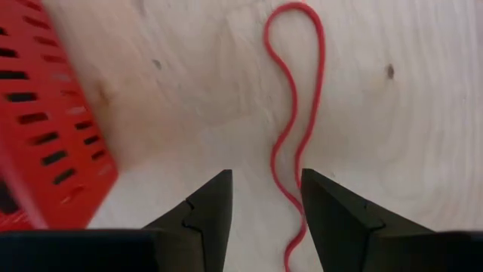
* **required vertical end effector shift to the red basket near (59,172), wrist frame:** Up by 0.014 m.
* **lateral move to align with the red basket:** Left by 0.075 m.
